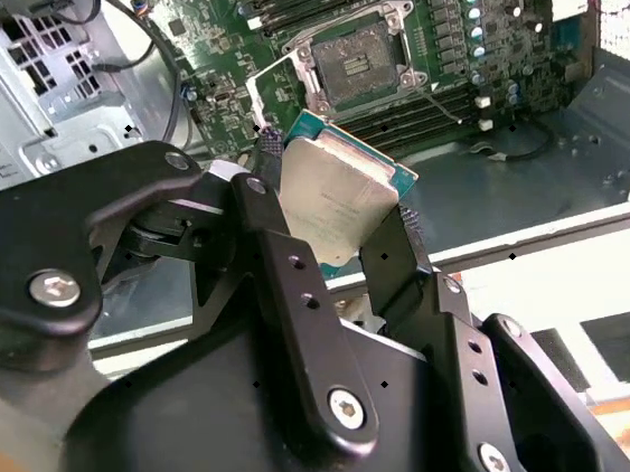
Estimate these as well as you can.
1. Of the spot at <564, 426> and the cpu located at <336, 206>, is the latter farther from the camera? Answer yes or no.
yes
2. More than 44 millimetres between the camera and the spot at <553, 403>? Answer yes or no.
yes
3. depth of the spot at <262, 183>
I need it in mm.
113 millimetres
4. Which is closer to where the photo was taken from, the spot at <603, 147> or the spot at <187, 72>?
the spot at <603, 147>
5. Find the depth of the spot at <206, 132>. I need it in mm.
379 millimetres
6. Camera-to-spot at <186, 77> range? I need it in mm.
352 millimetres
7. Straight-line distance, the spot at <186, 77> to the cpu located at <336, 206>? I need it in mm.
264 millimetres
